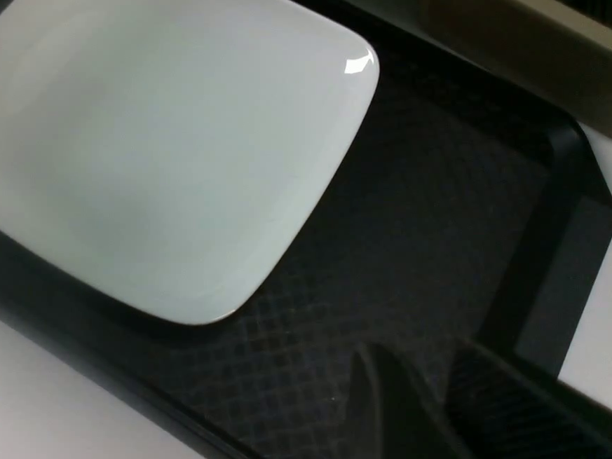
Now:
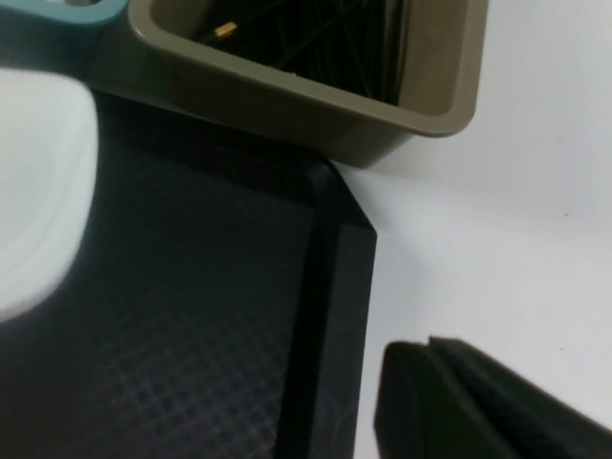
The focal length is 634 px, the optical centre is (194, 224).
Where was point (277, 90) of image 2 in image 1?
[557, 30]
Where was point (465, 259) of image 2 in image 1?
out of view
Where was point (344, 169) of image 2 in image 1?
[596, 139]
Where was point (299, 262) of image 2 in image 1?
[517, 225]
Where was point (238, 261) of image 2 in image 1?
[449, 207]
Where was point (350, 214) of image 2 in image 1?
[593, 187]
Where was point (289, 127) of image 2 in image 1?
[547, 78]
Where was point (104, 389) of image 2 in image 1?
[285, 295]
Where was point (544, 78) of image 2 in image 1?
out of view
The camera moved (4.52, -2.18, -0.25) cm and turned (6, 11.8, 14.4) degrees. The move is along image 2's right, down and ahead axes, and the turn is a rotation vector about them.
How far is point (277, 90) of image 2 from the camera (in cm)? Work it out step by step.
In image 1: (557, 30)
Lens distortion: small
With the camera's turn undone = (557, 30) rotated by (-6, -11.8, -14.4) degrees = (350, 53)
Shift in x = 350 - 277 = 73 px
Pixels from centre = 350 - 194 = 156 px
Depth = (focal length × move right - pixels from centre × move ahead) / shift = (634 × 4.52 - 156 × (-0.25)) / 73 = (2865.68 - (-39)) / 73 = 2904.68 / 73 = 39.8 cm
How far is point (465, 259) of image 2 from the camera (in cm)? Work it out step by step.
In image 1: out of view, so can't triangulate
Depth ≈ 46.8 cm
